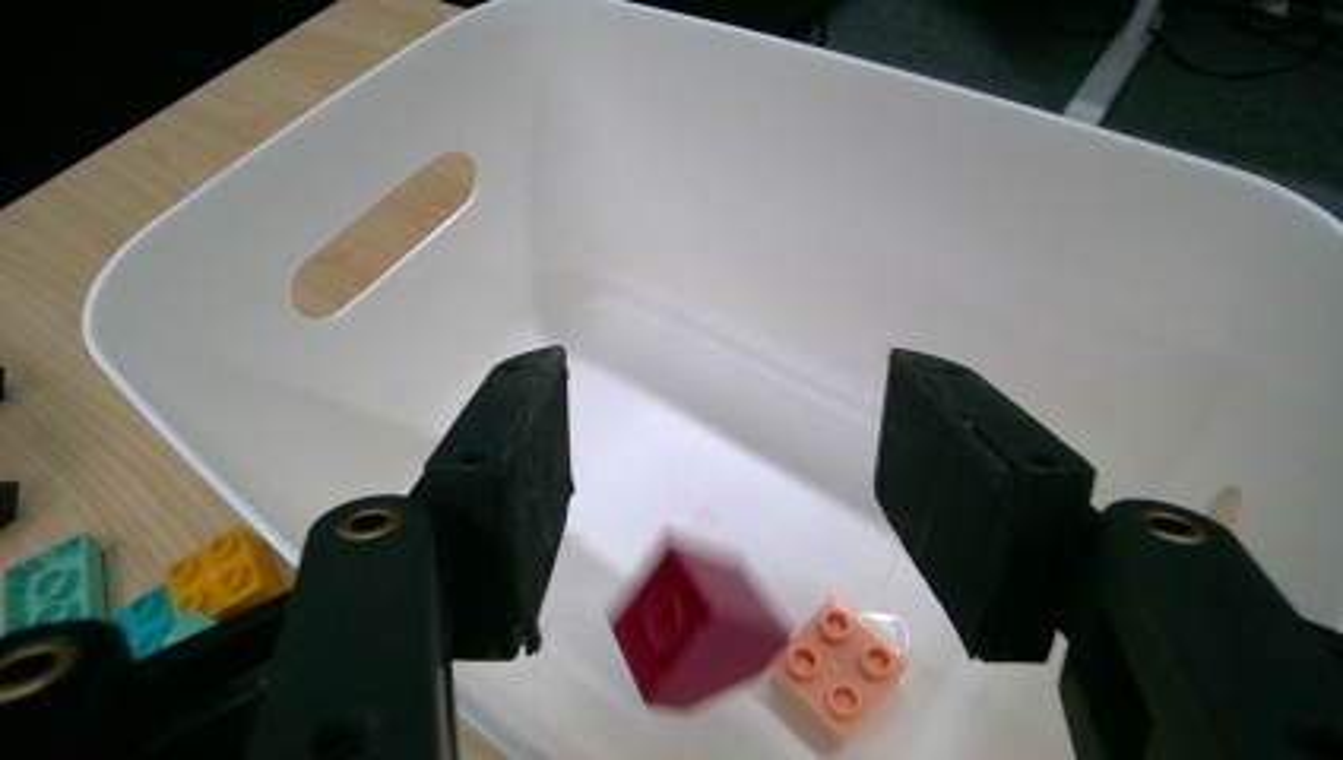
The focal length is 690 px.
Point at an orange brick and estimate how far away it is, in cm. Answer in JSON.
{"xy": [837, 669], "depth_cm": 21.4}
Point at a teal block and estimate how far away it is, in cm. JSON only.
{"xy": [52, 581], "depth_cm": 28.2}
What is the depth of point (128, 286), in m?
0.175
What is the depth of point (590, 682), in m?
0.241
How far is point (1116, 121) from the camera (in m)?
1.345
